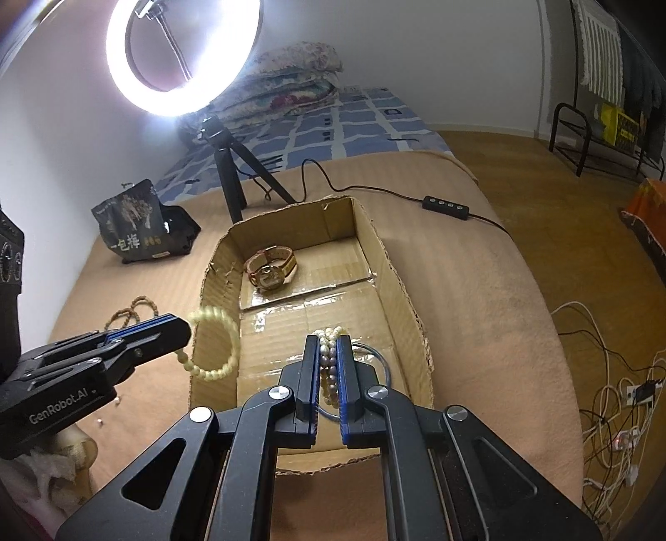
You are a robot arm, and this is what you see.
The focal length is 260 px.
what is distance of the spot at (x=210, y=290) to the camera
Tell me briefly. Along the camera's viewing axis, the spot at (x=210, y=290) is 246 millimetres out.
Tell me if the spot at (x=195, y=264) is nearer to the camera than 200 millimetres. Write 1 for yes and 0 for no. 0
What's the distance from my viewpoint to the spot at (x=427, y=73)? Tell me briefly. The spot at (x=427, y=73) lies at roughly 1065 millimetres from the camera.
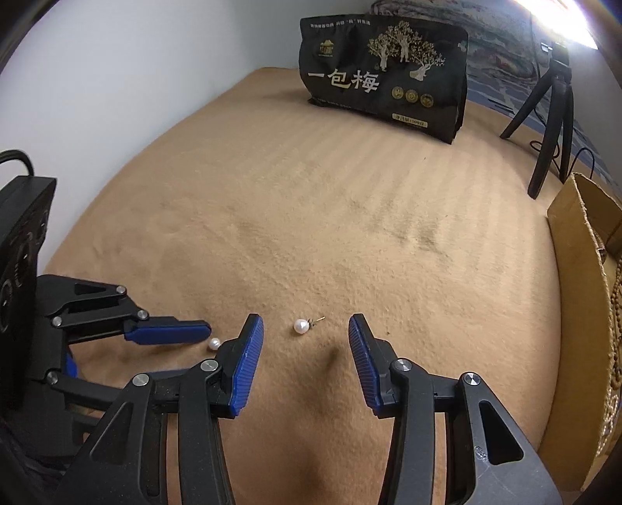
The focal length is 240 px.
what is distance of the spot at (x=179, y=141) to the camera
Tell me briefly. Along the camera's viewing axis, the spot at (x=179, y=141) is 330 millimetres out.
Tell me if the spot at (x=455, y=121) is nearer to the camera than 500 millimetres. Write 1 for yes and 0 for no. 1
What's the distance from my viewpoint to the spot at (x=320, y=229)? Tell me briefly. The spot at (x=320, y=229) lies at roughly 182 millimetres from the camera.
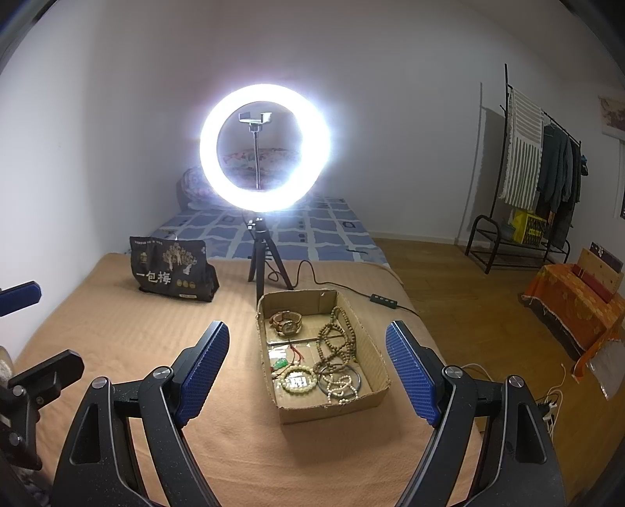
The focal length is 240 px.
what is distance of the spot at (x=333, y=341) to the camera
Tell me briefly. Along the camera's viewing axis, the spot at (x=333, y=341) is 446 millimetres out.
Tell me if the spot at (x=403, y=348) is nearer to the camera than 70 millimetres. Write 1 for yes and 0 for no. 0
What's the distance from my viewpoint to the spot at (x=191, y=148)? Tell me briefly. The spot at (x=191, y=148) lies at roughly 1238 millimetres from the camera.
